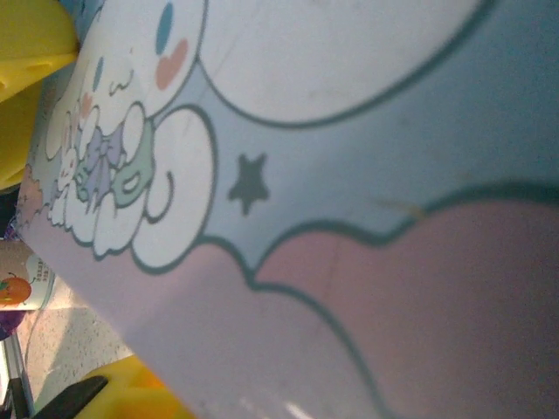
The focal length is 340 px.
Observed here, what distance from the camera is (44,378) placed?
32.6 cm

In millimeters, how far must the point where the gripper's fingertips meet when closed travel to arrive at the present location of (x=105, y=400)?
47

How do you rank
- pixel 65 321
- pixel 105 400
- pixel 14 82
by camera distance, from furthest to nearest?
pixel 65 321 → pixel 14 82 → pixel 105 400

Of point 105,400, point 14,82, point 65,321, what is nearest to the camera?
point 105,400

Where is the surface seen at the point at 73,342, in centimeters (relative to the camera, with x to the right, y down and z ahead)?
(-17.3, 10.9, 28.4)

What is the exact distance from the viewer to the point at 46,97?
0.116 metres

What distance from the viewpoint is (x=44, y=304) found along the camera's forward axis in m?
0.363

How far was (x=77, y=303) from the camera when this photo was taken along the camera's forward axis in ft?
0.954

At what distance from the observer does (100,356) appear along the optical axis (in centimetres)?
23.8

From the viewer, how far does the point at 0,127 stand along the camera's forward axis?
128mm

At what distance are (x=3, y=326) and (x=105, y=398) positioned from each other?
46.9 cm

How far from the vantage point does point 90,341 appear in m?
0.256

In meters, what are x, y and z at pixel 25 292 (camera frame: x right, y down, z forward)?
(-0.260, 0.081, 0.345)

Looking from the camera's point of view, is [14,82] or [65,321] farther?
[65,321]

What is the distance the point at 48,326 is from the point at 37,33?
35.3 cm

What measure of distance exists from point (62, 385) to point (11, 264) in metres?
0.137

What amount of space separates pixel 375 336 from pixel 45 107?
13.0 cm

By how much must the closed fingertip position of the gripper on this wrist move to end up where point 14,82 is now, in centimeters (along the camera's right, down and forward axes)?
(-6.9, -6.8, -0.8)

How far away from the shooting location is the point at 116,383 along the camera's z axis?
62mm

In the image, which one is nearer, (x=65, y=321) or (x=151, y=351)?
(x=151, y=351)

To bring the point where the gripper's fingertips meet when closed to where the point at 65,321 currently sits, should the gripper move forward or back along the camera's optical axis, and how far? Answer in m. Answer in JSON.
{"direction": "forward", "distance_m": 0.215}

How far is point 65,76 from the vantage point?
0.104 m

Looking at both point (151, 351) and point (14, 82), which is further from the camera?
point (14, 82)

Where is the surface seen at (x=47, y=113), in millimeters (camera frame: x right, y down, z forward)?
(-78, -33, 114)

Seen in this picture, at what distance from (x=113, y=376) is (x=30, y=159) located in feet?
0.317
